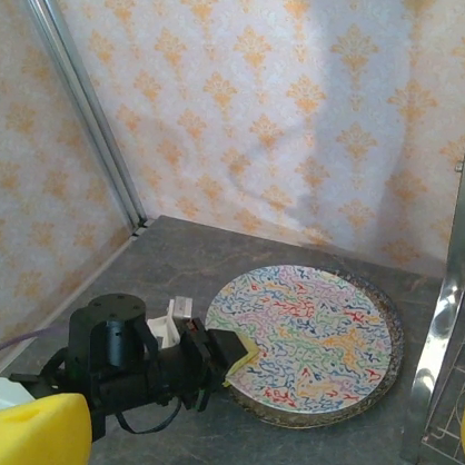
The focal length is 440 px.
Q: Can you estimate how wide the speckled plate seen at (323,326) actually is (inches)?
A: 9.0 inches.
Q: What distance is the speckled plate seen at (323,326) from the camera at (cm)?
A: 61.7 centimetres.
